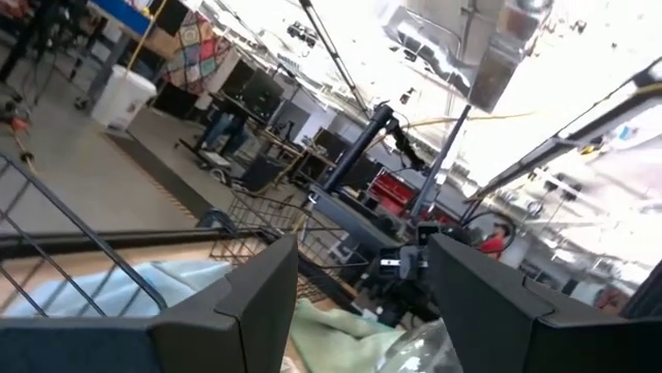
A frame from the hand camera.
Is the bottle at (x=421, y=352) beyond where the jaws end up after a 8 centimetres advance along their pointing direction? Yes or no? yes
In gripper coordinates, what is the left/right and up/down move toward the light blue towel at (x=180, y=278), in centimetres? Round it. It's 19 centimetres left and 18 centimetres down in the gripper's frame.
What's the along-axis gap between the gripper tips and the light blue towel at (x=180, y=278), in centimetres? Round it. It's 24 centimetres.
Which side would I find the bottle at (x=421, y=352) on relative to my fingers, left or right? I'd say right.
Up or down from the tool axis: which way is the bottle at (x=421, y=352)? For pointing at the bottle at (x=421, y=352), the required vertical shift in the end effector's frame is down.
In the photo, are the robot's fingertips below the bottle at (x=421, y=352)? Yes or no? No.
